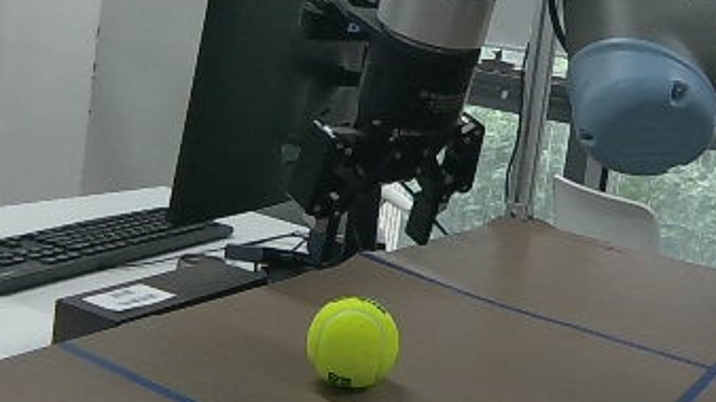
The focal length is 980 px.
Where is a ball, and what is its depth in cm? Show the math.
Pixel: (352, 331)
Edges: (308, 342), (399, 342)
Size in pixels = 399 - 308 = 91 px
True size ≈ 6.7 cm
Depth = focal length × true size / size in pixels = 980 × 6.7 / 91 = 72.2 cm
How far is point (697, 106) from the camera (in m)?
0.524
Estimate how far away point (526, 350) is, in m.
0.865
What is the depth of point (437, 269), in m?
1.074
